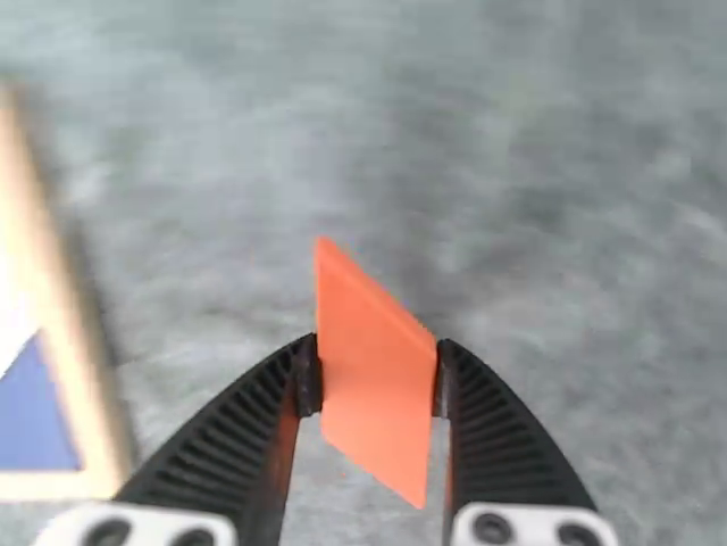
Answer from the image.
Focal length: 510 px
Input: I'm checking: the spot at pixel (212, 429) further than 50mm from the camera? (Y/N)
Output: Y
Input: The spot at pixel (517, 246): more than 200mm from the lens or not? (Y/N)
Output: N
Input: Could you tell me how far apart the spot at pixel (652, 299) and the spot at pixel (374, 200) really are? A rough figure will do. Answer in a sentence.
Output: As the crow flies, the spot at pixel (652, 299) to the spot at pixel (374, 200) is 80mm.
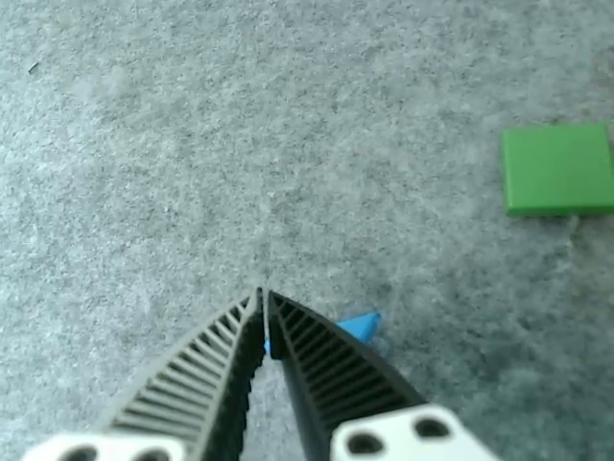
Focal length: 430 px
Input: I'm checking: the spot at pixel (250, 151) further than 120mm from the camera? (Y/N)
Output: Y
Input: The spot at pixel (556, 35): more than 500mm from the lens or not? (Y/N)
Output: N
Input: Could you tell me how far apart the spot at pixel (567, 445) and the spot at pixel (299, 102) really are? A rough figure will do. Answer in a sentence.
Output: As the crow flies, the spot at pixel (567, 445) to the spot at pixel (299, 102) is 177mm.
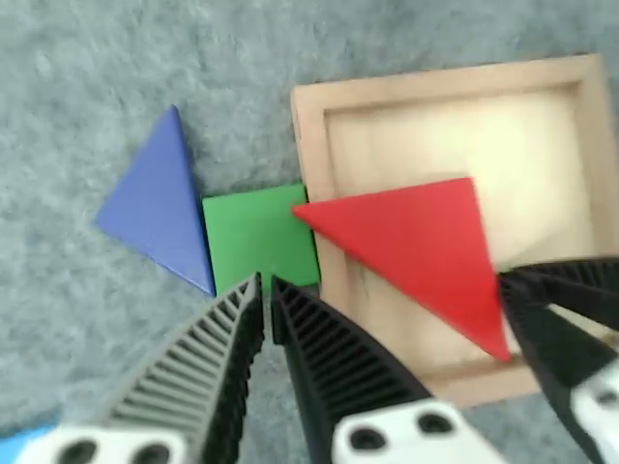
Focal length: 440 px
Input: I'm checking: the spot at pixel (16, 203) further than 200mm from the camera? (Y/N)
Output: N
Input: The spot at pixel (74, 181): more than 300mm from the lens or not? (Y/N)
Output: N
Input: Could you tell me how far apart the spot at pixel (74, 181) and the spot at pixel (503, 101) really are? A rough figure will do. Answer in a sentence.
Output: As the crow flies, the spot at pixel (74, 181) to the spot at pixel (503, 101) is 163mm.
